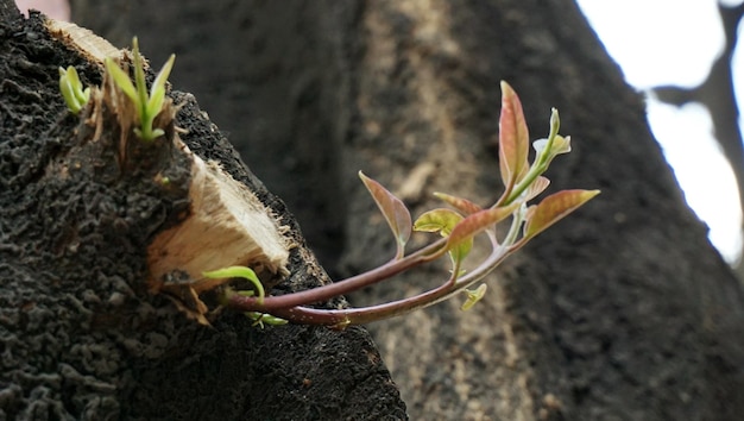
- To pick up the green leaf seen at [512, 138], how wide is it across (cm)?
- 0.9 cm.
- How far does the camera sit from the young sprout seen at [140, 92]?
(A) 16.2 cm
(B) 7.5 cm
(C) 34.7 cm
- (C)
- The small sprout on bark seen at [448, 228] width?
(A) 3.5 cm
(B) 2.5 cm
(C) 1.7 cm
(D) 5.1 cm
- (D)
- What is the true length of the young sprout seen at [140, 92], not its size in pixels?
(A) 5.2 cm
(B) 2.8 cm
- (B)
